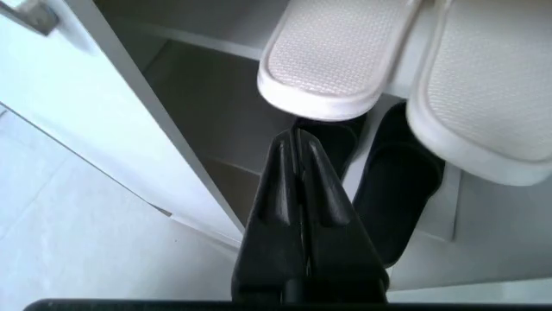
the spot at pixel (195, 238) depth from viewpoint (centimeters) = 70.2
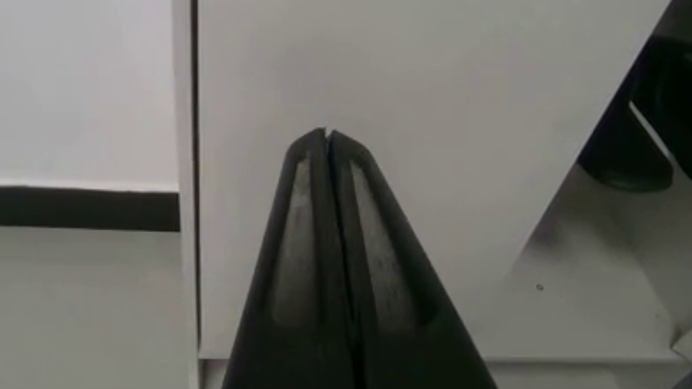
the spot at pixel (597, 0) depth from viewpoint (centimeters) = 28.6
